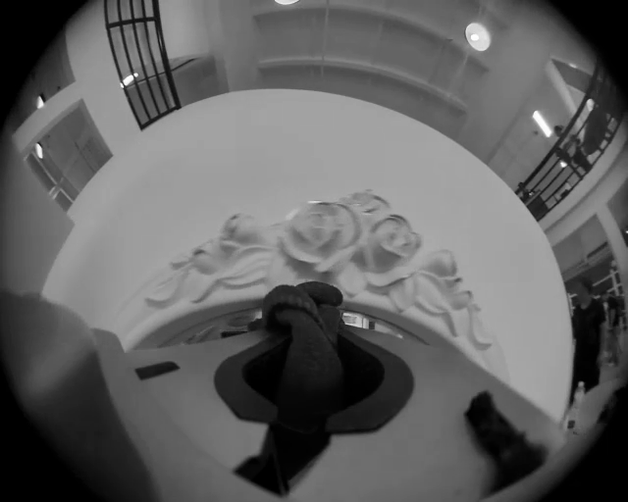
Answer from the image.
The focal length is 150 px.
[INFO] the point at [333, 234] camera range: 8.1cm
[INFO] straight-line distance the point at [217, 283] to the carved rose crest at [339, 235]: 7.7cm
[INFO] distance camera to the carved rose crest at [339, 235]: 8.1cm
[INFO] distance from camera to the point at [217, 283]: 7.8cm
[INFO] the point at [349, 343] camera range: 7.3cm
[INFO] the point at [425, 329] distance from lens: 7.6cm
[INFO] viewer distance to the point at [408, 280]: 7.6cm
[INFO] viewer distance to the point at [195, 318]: 8.9cm
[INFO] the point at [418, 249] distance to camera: 7.7cm
